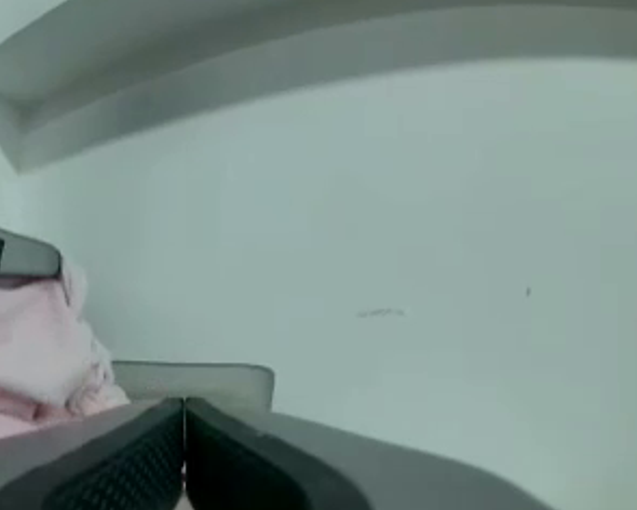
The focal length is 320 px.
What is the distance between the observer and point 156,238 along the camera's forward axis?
1.309ft

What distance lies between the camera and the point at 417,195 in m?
0.398

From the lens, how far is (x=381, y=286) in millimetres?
387

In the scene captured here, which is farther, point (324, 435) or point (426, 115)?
point (426, 115)

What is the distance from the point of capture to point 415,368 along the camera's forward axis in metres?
0.376

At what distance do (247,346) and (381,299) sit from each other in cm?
16.3

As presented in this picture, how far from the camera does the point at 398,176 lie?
0.401 metres

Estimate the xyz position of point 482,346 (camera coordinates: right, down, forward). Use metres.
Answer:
(0.188, 0.100, 0.378)

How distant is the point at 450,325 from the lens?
1.249 ft

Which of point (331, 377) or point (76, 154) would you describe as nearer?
point (331, 377)

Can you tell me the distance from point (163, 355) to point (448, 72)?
0.522 metres

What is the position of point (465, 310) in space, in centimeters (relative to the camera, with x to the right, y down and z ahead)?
(16.6, 6.0, 38.3)

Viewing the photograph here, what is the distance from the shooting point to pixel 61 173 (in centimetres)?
41.6

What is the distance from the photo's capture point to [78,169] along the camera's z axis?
1.362 ft

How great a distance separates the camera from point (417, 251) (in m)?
0.390

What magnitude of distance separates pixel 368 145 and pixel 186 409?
0.376m

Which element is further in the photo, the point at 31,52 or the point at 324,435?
the point at 31,52

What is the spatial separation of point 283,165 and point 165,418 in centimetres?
35.9

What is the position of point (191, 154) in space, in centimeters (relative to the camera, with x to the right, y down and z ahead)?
(-16.6, -14.0, 41.1)

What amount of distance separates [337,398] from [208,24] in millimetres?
542

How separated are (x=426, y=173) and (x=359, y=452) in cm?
36.9
